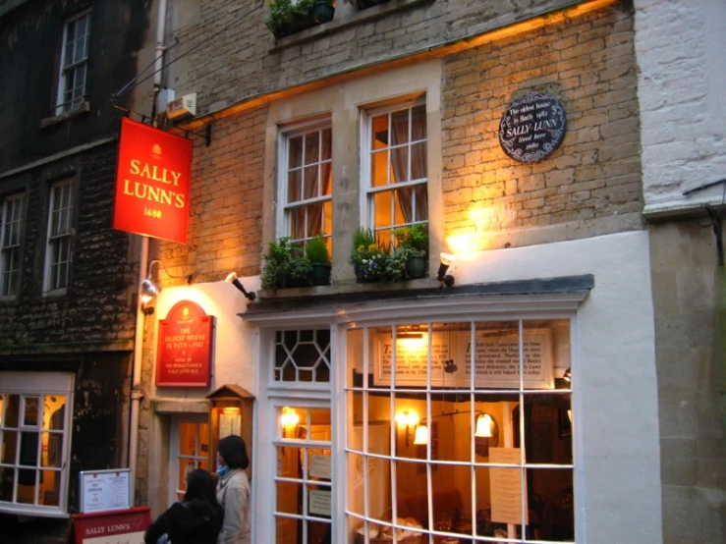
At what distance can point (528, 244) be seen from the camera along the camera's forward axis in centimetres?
670

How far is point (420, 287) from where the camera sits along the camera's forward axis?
7.21m

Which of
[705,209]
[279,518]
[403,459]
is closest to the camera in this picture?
[705,209]

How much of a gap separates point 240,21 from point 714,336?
6943 millimetres

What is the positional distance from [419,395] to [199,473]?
2413mm

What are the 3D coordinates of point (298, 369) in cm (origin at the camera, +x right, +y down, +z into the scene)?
(-74, 112, 831)

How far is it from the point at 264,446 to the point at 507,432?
3118mm

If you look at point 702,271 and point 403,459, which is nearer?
point 702,271

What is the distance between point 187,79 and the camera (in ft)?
32.9

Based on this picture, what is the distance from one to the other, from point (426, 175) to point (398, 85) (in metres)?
1.05

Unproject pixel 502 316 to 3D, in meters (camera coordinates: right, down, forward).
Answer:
(1.26, 0.40, 6.57)

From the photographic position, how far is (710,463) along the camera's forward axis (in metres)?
5.54

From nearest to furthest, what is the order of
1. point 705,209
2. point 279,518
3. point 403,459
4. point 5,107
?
point 705,209 → point 403,459 → point 279,518 → point 5,107

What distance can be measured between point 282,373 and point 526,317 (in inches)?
126

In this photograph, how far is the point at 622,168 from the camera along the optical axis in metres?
6.27

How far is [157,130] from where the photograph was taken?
899cm

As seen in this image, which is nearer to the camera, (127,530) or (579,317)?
(579,317)

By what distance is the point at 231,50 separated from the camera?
9.51 m

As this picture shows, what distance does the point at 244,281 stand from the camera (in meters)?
8.74

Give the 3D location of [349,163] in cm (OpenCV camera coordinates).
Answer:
(-15, -120, 805)

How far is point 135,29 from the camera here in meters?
10.9

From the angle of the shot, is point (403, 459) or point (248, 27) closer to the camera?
point (403, 459)

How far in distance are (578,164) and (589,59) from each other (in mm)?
976
